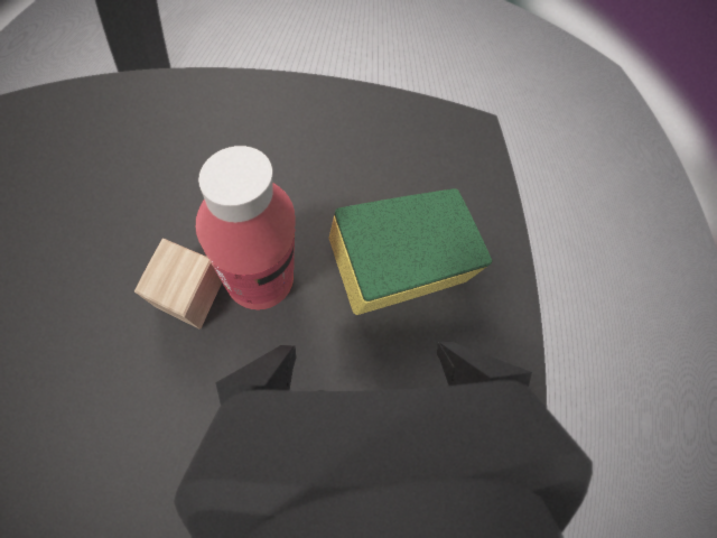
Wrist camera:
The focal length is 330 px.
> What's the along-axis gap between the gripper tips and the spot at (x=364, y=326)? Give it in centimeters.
about 7.6 cm
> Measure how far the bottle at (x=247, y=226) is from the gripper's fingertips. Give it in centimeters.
about 7.8 cm
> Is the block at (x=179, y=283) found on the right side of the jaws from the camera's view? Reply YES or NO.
NO
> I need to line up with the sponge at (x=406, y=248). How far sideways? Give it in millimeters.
29 mm to the right
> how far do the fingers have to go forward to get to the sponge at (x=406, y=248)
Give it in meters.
about 0.069 m
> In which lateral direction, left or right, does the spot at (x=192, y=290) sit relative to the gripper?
left
